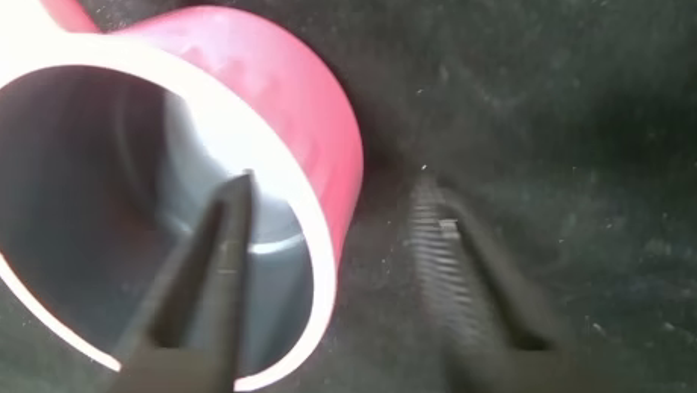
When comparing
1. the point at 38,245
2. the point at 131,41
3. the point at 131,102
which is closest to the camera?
the point at 131,41

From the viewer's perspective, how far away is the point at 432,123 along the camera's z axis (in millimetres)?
129

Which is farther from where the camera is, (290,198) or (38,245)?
(38,245)

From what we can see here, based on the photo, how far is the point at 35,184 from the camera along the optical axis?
11.6cm

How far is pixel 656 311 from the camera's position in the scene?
145 millimetres

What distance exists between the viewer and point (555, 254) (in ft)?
0.464

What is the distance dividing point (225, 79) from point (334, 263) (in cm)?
4.1

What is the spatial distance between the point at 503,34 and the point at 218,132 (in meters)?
0.079

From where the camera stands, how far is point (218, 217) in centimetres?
12.1

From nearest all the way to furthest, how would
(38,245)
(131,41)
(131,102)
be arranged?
(131,41) < (38,245) < (131,102)

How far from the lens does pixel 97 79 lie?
0.418ft

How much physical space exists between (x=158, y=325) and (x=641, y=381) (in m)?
0.148

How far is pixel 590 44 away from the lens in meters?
0.113

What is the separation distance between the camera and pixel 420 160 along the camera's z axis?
0.135 metres

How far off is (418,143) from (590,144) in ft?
0.132

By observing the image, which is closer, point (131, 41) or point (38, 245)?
point (131, 41)

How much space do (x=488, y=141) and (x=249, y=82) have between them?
0.067m

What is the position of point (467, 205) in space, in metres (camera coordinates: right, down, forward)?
(0.032, 0.003, 0.138)

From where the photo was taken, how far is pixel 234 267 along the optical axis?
4.18 inches

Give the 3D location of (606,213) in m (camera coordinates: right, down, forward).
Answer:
(0.066, 0.004, 0.133)

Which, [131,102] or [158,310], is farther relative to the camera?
[131,102]

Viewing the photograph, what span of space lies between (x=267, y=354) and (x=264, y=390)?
3.51 inches

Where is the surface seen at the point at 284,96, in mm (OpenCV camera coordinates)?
(-13, -19, 96)
